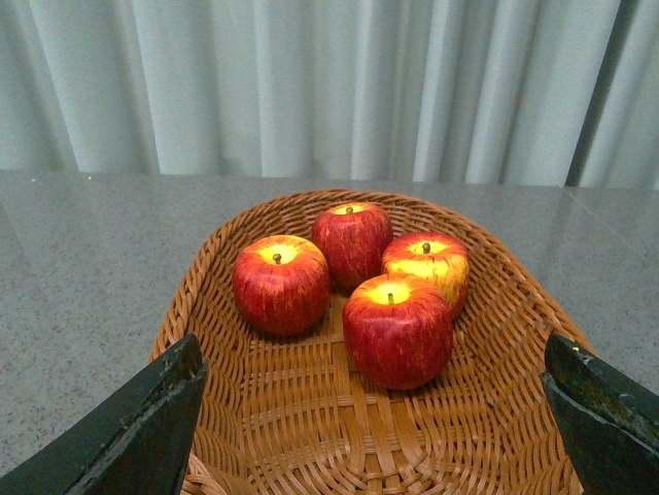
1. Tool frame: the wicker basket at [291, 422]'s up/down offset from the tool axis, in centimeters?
down by 14.3 centimeters
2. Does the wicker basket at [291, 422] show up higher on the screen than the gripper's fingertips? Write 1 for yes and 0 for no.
0
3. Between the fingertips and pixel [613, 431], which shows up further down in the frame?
pixel [613, 431]
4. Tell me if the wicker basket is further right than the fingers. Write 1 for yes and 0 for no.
0
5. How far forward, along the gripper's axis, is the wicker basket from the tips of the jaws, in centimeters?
roughly 8.6 centimeters
